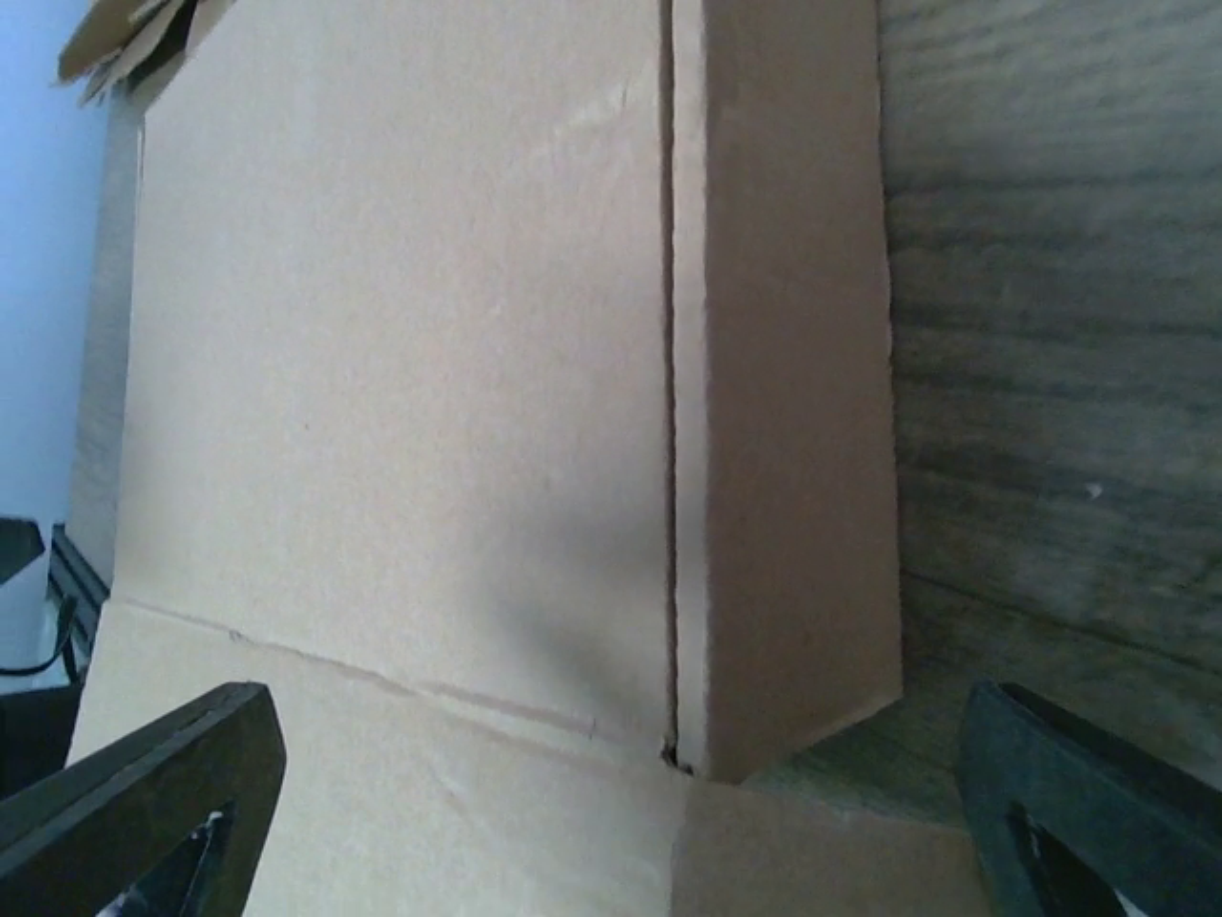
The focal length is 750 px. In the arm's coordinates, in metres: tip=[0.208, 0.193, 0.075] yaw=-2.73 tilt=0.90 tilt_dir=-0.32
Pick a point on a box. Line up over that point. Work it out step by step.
Box: pixel (506, 434)
Going straight down, the gripper lands at: (622, 726)
Gap right in the image ≈ -0.024 m
Gap up in the image ≈ 0.040 m
Image right, in the arm's axes = (cos(yaw), sin(yaw)) = (cos(-2.73), sin(-2.73)) = (-0.916, -0.400)
Image up, in the arm's axes = (-sin(yaw), cos(yaw)) = (0.400, -0.916)
Move = gap right × image right + gap up × image up = -0.024 × (-0.916, -0.400) + 0.040 × (0.400, -0.916) = (0.038, -0.027) m
New position = tip + move = (0.208, 0.193) + (0.038, -0.027) = (0.246, 0.166) m
Length of the move = √(0.038² + (-0.027)²) = 0.047 m
Lined up before the move (within 0.02 m)? 0.047 ≥ 0.02, so no
